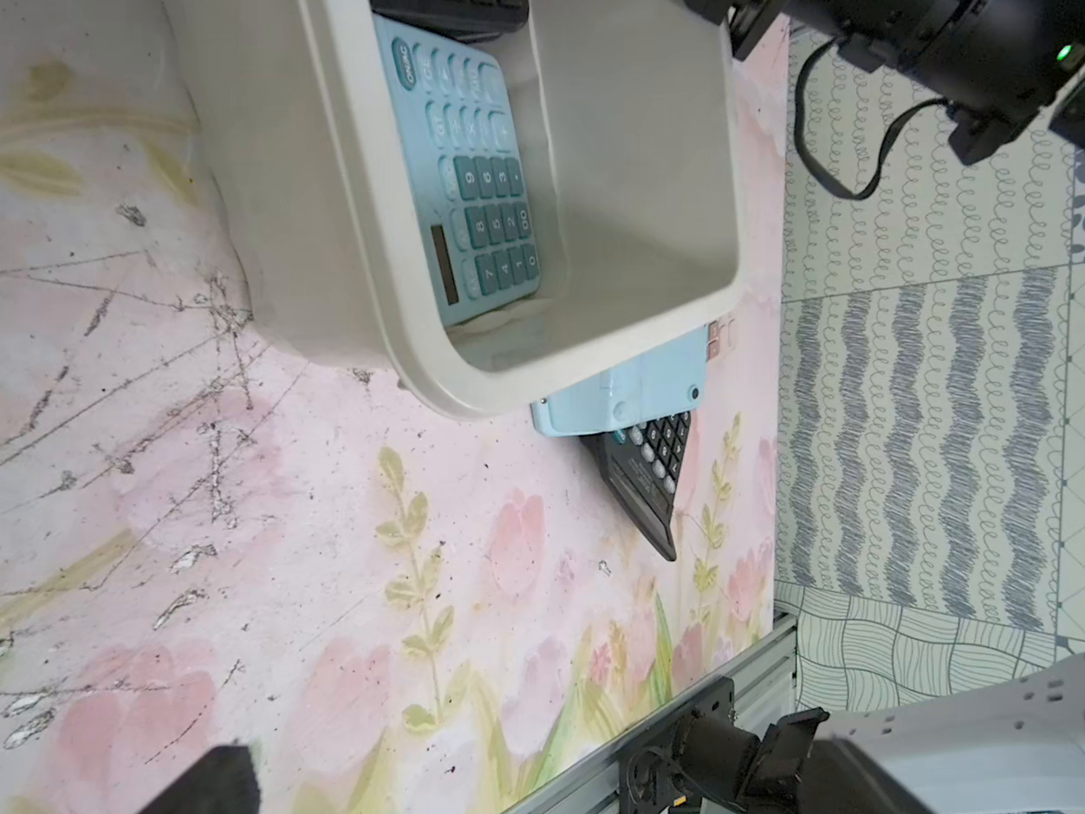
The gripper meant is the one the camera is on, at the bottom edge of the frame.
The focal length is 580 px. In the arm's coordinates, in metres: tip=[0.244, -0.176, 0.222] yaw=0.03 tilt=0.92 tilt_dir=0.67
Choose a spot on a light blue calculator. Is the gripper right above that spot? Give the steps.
Light blue calculator: at (484, 192)
Spot straight below the gripper: (159, 590)
Offset right in the picture ~ 0.124 m
Offset up in the picture ~ 0.175 m
Picture right, in the arm's axes = (cos(yaw), sin(yaw)) = (cos(0.03), sin(0.03)) = (1.000, 0.030)
Picture up, in the arm's axes = (-sin(yaw), cos(yaw)) = (-0.030, 1.000)
Move = offset right * picture right + offset up * picture up = 0.124 * (1.000, 0.030) + 0.175 * (-0.030, 1.000) = (0.119, 0.179) m
New position = tip + move = (0.244, -0.176) + (0.119, 0.179) = (0.363, 0.003) m
Length of the move = sqrt(0.119**2 + 0.179**2) = 0.215 m
Lined up (within 0.02 m)? 0.215 >= 0.02, so no
